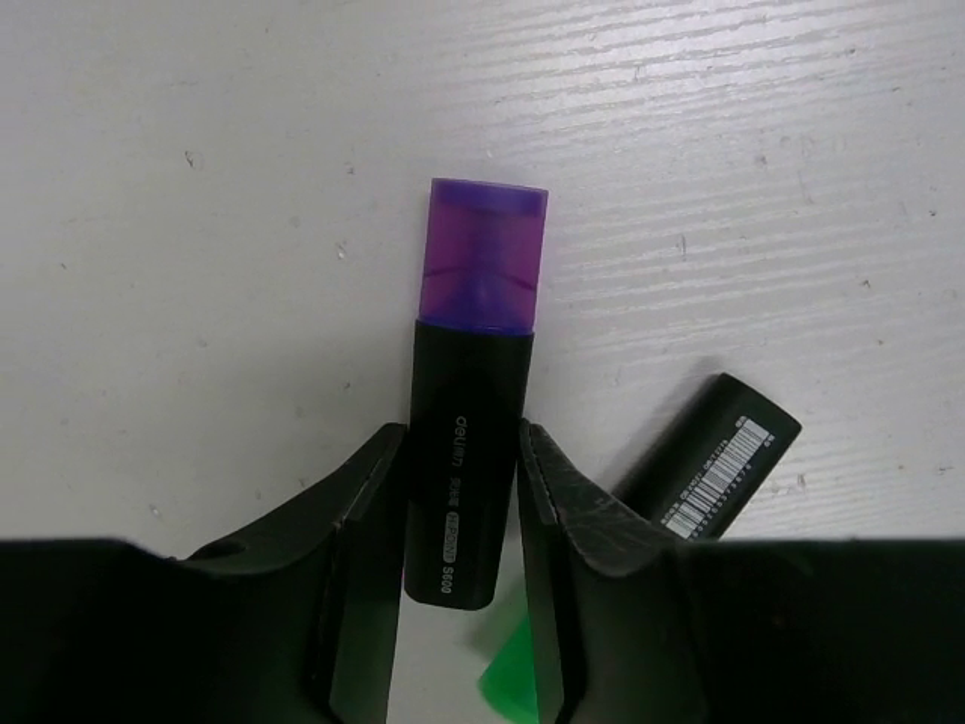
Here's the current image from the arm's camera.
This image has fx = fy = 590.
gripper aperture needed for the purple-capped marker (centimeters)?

2.5

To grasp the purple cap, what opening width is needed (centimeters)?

2.5

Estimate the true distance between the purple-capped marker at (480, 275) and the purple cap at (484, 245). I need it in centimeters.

0.6

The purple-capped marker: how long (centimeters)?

9.9

